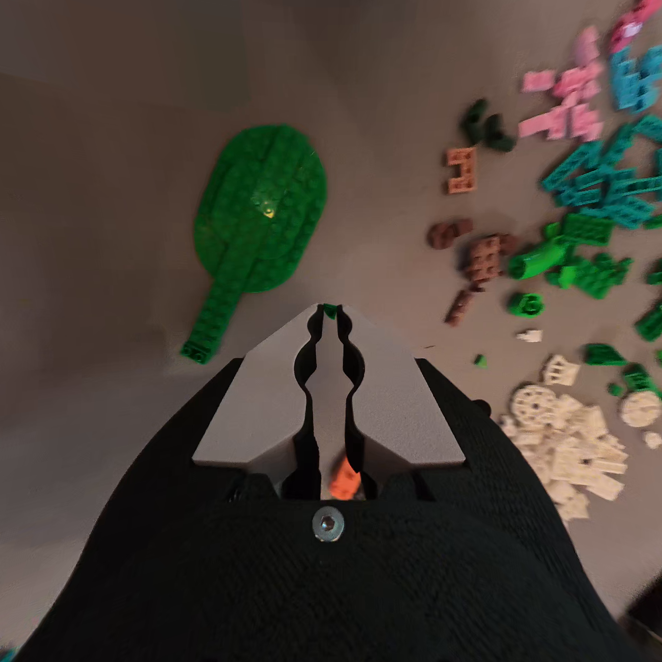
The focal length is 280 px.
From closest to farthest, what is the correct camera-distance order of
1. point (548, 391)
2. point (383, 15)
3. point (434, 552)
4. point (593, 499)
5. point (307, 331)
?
point (434, 552), point (307, 331), point (383, 15), point (548, 391), point (593, 499)

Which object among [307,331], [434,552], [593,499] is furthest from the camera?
[593,499]

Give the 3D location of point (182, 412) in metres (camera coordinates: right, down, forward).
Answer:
(-0.041, 0.023, 0.077)

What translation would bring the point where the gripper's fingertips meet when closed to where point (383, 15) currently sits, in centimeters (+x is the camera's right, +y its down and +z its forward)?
(2.9, -16.3, 0.2)

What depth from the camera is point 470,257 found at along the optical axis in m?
0.17

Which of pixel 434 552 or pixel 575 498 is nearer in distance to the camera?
pixel 434 552

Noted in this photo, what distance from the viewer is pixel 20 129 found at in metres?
0.15

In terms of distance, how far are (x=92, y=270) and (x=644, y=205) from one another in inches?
13.59

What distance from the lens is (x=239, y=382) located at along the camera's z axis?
86 millimetres

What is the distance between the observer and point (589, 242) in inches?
7.04

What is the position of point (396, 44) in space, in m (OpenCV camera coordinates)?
(0.037, -0.163, 0.158)

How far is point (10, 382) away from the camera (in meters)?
0.17

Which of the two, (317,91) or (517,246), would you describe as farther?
(517,246)

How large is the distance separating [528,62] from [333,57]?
11.6cm

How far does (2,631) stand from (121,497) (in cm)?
29.2

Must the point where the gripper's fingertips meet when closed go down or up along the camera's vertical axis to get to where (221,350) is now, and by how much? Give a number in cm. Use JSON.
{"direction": "down", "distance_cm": 2.6}

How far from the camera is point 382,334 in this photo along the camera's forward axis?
0.356 feet

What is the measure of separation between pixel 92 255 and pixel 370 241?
0.543 feet

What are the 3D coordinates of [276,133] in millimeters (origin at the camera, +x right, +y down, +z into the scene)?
(-30, -109, 154)

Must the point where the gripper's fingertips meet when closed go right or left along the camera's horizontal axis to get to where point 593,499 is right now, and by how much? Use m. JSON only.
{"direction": "right", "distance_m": 0.206}

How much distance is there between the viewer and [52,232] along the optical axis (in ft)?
0.52

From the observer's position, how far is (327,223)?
0.17 metres

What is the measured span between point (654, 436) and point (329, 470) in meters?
0.24

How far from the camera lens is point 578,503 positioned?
209 millimetres

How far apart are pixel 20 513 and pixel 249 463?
0.24 metres

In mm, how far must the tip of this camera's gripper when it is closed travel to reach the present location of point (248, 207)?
74

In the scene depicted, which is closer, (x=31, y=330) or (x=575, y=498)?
(x=31, y=330)
